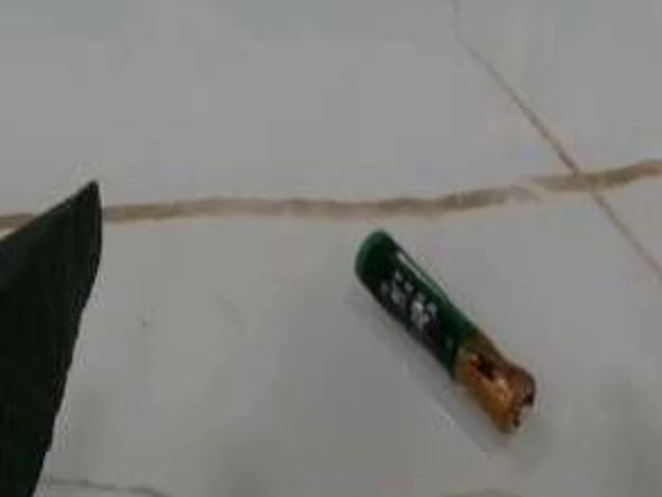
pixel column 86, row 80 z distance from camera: 0.220 meters
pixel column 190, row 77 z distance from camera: 0.215 meters
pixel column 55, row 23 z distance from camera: 0.240 meters
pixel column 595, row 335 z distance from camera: 0.150 meters
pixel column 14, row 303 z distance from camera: 0.094 meters
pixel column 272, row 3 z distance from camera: 0.234 meters
